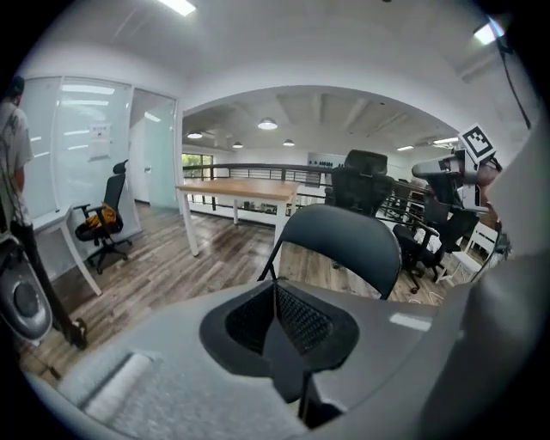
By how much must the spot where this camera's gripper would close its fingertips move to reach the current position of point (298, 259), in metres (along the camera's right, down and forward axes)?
(0.262, 0.407, 1.288)

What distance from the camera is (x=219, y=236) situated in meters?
1.714

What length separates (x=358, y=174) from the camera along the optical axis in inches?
34.05

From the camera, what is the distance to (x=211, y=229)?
188.6 cm

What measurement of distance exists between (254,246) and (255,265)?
34.6 cm

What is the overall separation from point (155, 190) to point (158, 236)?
153.5 centimetres

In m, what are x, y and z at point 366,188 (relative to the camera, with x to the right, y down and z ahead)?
(0.745, -0.240, 0.906)

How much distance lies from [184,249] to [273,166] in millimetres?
1679

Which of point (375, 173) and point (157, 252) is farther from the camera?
point (157, 252)

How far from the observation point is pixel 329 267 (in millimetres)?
1267

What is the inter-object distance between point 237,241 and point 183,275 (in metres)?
0.765

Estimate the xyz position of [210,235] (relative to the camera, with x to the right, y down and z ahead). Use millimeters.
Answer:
(-913, 244, 1739)

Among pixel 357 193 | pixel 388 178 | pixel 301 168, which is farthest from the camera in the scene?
pixel 301 168

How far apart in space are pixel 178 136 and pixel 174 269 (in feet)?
8.161

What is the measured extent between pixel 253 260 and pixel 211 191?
81.0 cm

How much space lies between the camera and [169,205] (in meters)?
2.426

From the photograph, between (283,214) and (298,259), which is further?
(298,259)

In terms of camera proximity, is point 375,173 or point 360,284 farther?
point 360,284

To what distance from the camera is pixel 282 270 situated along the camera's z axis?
1.222 metres

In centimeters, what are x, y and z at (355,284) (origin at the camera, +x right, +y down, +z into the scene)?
(76.7, 63.6, 103.0)

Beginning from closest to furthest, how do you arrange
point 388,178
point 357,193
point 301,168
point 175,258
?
point 388,178 < point 357,193 < point 175,258 < point 301,168

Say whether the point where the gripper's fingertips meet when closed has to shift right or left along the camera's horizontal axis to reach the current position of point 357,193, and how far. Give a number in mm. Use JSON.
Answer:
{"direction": "right", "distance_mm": 697}

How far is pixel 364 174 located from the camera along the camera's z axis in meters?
0.838

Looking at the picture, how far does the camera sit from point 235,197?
0.864 meters

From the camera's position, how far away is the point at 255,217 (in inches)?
85.70

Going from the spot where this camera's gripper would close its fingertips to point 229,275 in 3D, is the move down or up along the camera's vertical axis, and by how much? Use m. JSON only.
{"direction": "down", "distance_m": 0.469}

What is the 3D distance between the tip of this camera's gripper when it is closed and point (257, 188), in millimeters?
889
